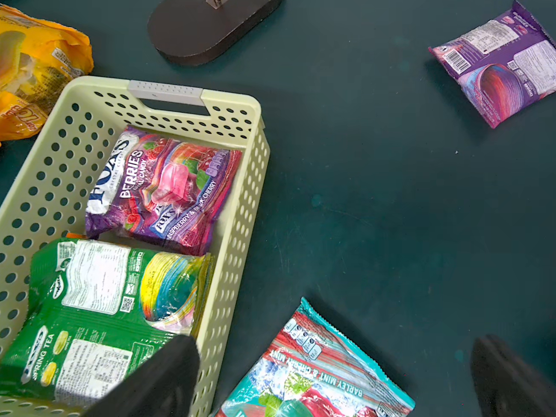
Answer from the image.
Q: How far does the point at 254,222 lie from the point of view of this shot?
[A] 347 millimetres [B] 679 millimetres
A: A
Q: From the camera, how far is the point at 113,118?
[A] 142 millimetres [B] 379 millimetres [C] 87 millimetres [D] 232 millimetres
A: B
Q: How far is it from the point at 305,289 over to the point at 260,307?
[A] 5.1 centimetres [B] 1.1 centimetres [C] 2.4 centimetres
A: A
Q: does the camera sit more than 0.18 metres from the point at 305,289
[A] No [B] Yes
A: B
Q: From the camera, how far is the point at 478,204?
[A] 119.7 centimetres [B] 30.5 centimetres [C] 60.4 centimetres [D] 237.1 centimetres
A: B
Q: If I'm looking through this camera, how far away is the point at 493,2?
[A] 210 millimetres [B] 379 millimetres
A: B
